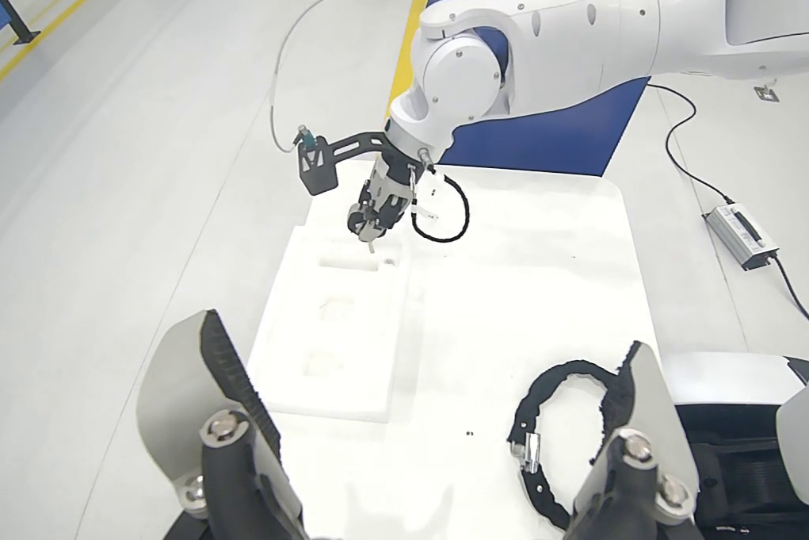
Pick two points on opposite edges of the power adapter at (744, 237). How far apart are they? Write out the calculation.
Real size ≈ 28.7 cm
Endpoints: (719, 206), (765, 264)
Apparent size = √((765 - 719)² + (264 - 206)²) = 74 px
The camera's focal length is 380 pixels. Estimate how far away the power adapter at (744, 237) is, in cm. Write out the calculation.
Distance = focal length · real size / apparent size = 380 · 28.7 / 74 = 147.4 cm
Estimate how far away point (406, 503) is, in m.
0.471
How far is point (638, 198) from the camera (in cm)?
161.5
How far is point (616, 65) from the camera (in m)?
0.352
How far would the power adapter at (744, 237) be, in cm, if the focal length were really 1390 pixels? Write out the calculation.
Distance = focal length · real size / apparent size = 1390 · 28.7 / 74 = 539.1 cm
